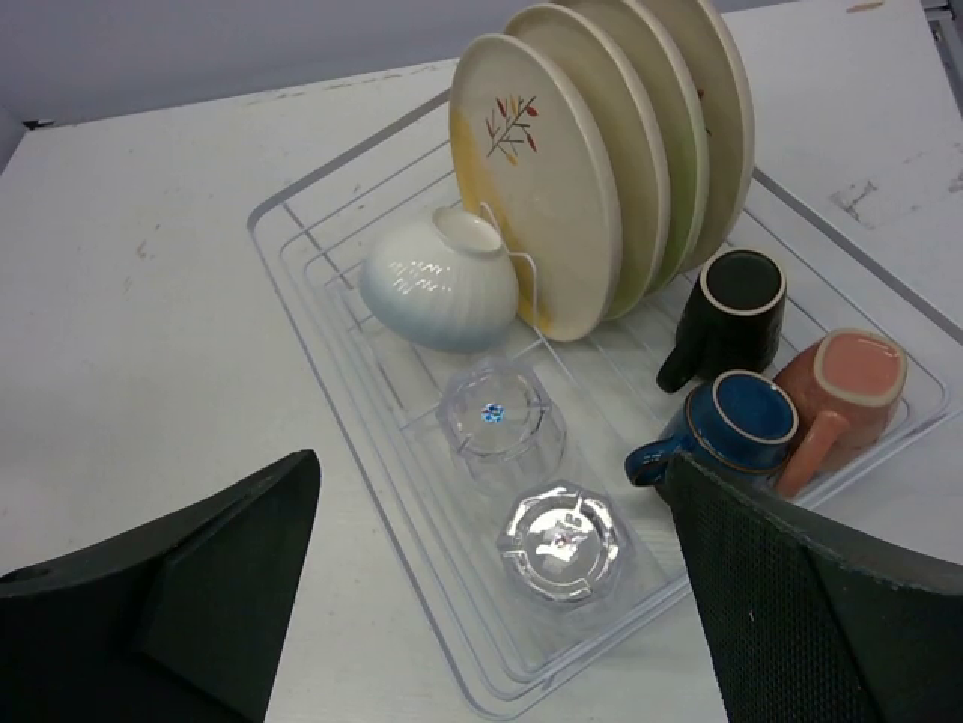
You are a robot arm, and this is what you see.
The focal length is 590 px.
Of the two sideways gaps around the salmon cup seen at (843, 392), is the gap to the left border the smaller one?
No.
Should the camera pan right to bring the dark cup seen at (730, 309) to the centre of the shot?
Yes.
